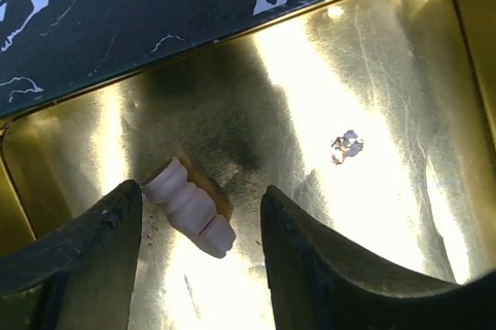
Prompt: In 3D, how far are the fingertips from the shiny gold tray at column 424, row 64 (mm)? A rough figure will do. Reply in plain English.
Response: About 89 millimetres.

